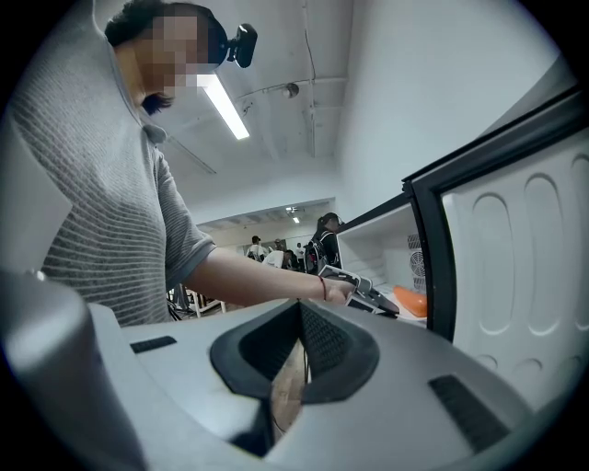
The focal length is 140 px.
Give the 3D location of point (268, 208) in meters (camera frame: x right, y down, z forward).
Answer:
(-0.588, -0.498, 2.851)

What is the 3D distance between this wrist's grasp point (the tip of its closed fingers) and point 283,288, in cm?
13.6

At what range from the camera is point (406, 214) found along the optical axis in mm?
238

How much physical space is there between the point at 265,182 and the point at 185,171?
2.131 m

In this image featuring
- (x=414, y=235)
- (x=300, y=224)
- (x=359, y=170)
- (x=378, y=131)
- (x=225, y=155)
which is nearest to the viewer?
(x=414, y=235)

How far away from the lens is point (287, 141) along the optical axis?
97.89 inches

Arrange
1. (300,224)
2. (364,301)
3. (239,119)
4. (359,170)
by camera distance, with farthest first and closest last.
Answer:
(300,224), (359,170), (239,119), (364,301)

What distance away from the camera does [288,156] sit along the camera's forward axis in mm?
2881

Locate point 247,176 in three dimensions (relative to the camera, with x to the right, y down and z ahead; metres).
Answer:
(-1.116, -1.269, 2.934)

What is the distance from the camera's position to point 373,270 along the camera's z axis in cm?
51.6

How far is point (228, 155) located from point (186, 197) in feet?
5.423

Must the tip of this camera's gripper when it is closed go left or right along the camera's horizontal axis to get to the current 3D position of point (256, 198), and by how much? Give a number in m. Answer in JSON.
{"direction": "left", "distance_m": 0.856}

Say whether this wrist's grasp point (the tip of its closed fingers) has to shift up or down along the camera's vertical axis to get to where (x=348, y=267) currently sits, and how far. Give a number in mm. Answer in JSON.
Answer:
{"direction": "down", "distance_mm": 83}

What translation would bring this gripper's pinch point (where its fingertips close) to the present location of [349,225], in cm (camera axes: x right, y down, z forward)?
(17.4, -7.3, 31.8)

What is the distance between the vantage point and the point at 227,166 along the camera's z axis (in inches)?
117.85

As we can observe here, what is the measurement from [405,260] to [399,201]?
340 mm

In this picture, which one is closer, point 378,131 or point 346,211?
point 378,131

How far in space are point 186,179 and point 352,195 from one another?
4115 mm

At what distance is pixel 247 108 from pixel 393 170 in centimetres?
199.9

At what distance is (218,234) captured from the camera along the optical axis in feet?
14.093

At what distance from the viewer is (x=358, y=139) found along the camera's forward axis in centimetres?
156.5

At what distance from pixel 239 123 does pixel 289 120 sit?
0.951 meters

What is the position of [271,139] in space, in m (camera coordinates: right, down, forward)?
(-0.468, -1.711, 2.270)

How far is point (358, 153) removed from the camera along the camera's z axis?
1687mm

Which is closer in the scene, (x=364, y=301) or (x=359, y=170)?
(x=364, y=301)

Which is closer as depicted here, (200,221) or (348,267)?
(348,267)

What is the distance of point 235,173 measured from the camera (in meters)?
2.966
